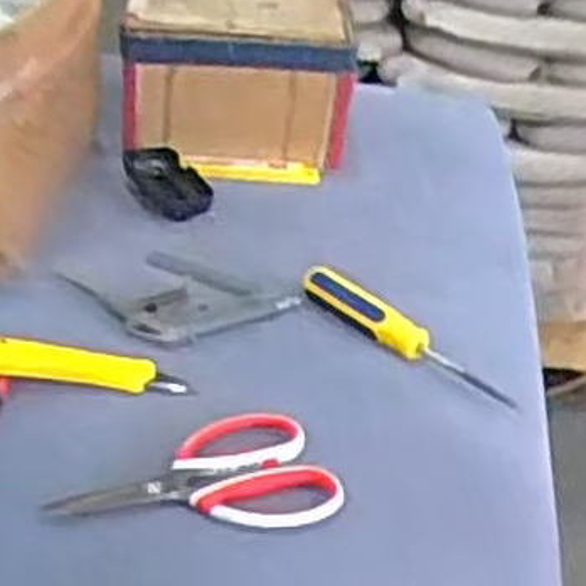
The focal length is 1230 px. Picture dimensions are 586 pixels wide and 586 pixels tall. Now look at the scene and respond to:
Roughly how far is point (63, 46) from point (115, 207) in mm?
150

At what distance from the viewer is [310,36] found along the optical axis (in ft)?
3.987

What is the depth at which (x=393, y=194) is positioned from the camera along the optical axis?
1.161 metres

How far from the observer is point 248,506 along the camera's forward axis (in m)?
0.761

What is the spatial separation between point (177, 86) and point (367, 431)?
47.6 cm

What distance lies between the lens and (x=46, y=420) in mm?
817

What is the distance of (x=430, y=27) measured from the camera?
6.886ft

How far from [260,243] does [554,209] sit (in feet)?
3.951

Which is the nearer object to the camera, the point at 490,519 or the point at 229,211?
the point at 490,519

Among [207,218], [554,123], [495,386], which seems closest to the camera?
[495,386]

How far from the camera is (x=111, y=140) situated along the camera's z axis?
4.058 ft

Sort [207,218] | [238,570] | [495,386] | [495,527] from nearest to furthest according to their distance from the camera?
1. [238,570]
2. [495,527]
3. [495,386]
4. [207,218]

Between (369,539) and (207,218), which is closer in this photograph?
(369,539)

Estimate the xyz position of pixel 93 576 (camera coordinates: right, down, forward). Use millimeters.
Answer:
(-114, 162, 688)

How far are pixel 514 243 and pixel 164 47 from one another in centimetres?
36.2

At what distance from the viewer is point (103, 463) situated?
78.6cm

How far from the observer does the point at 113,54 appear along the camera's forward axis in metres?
1.496

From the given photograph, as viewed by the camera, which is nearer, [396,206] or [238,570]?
[238,570]

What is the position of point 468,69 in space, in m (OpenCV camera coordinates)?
(0.279, -0.354, 2.089)

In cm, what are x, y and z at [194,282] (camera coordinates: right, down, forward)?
(-8.0, -0.9, 100.6)

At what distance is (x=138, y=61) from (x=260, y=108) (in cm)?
13.2

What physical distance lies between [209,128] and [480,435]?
1.660 feet

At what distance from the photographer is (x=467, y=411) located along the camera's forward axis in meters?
0.905
